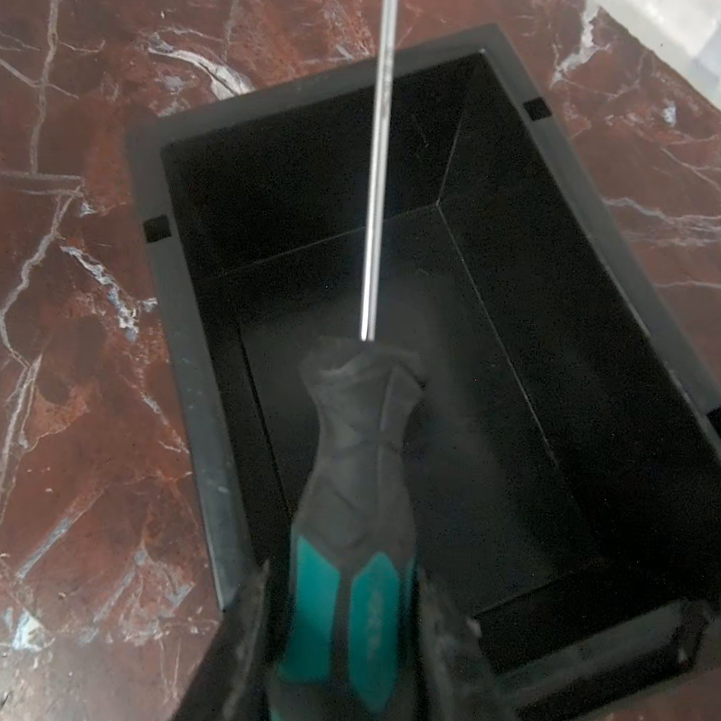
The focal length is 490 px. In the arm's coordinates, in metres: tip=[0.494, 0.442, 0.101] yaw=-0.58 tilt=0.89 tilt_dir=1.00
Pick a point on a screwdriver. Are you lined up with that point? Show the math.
Screwdriver: pixel (342, 675)
Where the gripper would land, going straight down: (332, 589)
Error right in the image ≈ 0.002 m
Error up in the image ≈ -0.008 m
Image right, in the arm's axes = (cos(yaw), sin(yaw)) = (cos(-0.58), sin(-0.58)) = (0.836, -0.548)
Image up, in the arm's axes = (-sin(yaw), cos(yaw)) = (0.548, 0.836)
Move = error right · image right + error up · image up = 0.002 · (0.836, -0.548) + (-0.008) · (0.548, 0.836) = (-0.003, -0.008) m
Goal = tip + move = (0.494, 0.442) + (-0.003, -0.008) = (0.491, 0.434) m
Length of the move = √((-0.003)² + (-0.008)²) = 0.009 m
Lined up (within 0.02 m)? 0.009 < 0.02, so yes
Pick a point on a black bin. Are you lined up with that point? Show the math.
Black bin: pixel (595, 490)
Where the gripper would land, going straight down: (332, 589)
Error right in the image ≈ 0.086 m
Error up in the image ≈ 0.022 m
Image right, in the arm's axes = (cos(yaw), sin(yaw)) = (cos(-0.58), sin(-0.58)) = (0.836, -0.548)
Image up, in the arm's axes = (-sin(yaw), cos(yaw)) = (0.548, 0.836)
Move = error right · image right + error up · image up = 0.086 · (0.836, -0.548) + 0.022 · (0.548, 0.836) = (0.084, -0.029) m
Goal = tip + move = (0.494, 0.442) + (0.084, -0.029) = (0.578, 0.413) m
Length of the move = √(0.084² + (-0.029)²) = 0.089 m
Lined up (within 0.02 m)? 0.089 ≥ 0.02, so no
